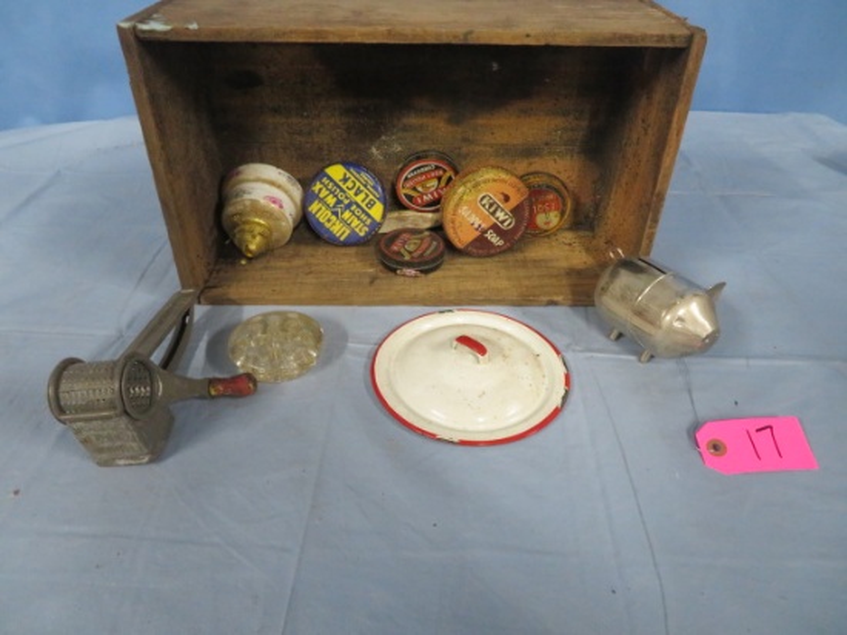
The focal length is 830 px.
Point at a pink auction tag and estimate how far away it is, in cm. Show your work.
Pixel: (755, 446)
Endpoints: (698, 443), (810, 447)
Size in pixels = √((810 − 698)² + (447 − 443)²) = 112 px
Physical size ≈ 9.5 cm
Depth = focal length × physical size / size in pixels = 830 × 9.5 / 112 = 70.4 cm
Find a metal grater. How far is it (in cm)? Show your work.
Pixel: (134, 390)
Endpoints: (73, 432), (190, 336)
Size in pixels = √((190 − 73)² + (432 − 336)²) = 151 px
Physical size ≈ 11.8 cm
Depth = focal length × physical size / size in pixels = 830 × 11.8 / 151 = 64.9 cm
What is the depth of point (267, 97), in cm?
89.2
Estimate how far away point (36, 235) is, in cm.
97.5
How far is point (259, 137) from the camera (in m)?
0.92
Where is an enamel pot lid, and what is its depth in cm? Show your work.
Pixel: (470, 376)
Endpoints: (371, 367), (569, 387)
Size in pixels = √((569 − 371)² + (387 − 367)²) = 199 px
Physical size ≈ 17.5 cm
Depth = focal length × physical size / size in pixels = 830 × 17.5 / 199 = 73.0 cm
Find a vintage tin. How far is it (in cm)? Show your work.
Pixel: (485, 211)
Endpoints: (453, 245), (519, 178)
Size in pixels = √((519 − 453)² + (245 − 178)²) = 94 px
Physical size ≈ 10.1 cm
Depth = focal length × physical size / size in pixels = 830 × 10.1 / 94 = 89.2 cm
